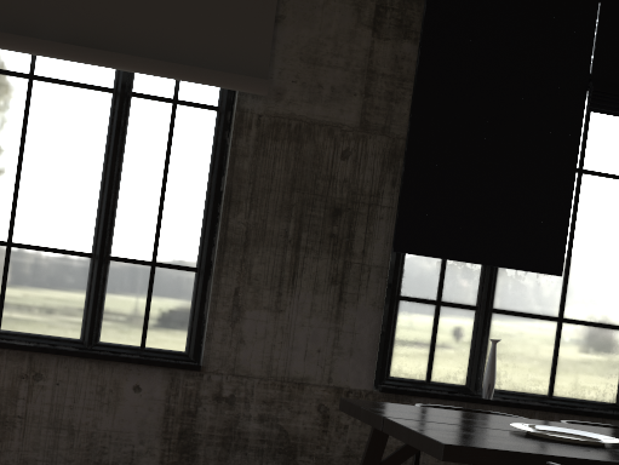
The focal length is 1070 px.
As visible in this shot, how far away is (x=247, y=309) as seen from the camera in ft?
22.3

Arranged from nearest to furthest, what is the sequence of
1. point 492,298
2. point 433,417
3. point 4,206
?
point 433,417
point 4,206
point 492,298

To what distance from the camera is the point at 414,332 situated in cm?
716

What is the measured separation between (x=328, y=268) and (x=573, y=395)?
1.98 metres

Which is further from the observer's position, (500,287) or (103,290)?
(500,287)

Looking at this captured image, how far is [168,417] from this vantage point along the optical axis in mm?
6671

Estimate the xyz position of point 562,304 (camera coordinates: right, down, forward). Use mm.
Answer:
(1745, 499, 7393)

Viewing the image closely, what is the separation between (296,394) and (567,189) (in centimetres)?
232

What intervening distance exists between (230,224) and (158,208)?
1.54 ft

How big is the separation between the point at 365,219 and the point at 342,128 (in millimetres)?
603

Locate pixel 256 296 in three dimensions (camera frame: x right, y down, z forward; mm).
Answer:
(-339, 407, 6827)

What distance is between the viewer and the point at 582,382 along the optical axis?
24.3 feet

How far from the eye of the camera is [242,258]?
6.82 meters

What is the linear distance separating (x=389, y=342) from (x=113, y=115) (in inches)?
90.5

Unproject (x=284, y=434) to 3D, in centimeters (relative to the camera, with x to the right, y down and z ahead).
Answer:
(-16, 130, 683)

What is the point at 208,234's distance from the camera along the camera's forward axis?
269 inches

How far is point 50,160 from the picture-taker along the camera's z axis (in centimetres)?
668

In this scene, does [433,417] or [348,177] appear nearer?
[433,417]

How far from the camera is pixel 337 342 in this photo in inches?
273

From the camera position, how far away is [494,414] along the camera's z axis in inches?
245

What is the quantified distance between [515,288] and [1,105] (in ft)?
11.7

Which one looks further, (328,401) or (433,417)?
(328,401)

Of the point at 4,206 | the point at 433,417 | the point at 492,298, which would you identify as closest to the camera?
the point at 433,417
